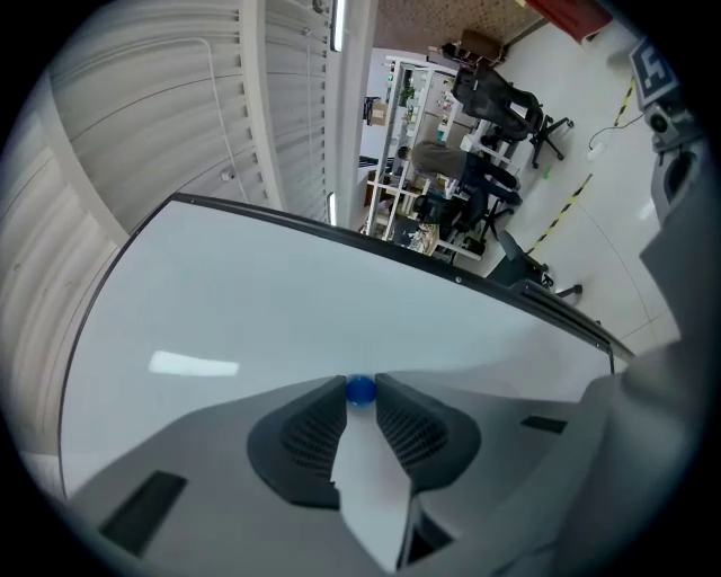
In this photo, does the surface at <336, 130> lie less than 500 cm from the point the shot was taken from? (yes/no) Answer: Yes
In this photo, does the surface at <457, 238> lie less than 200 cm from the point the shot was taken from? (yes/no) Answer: No
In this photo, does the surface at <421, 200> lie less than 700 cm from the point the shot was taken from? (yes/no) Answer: Yes
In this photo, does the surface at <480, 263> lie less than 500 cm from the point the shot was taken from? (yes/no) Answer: Yes
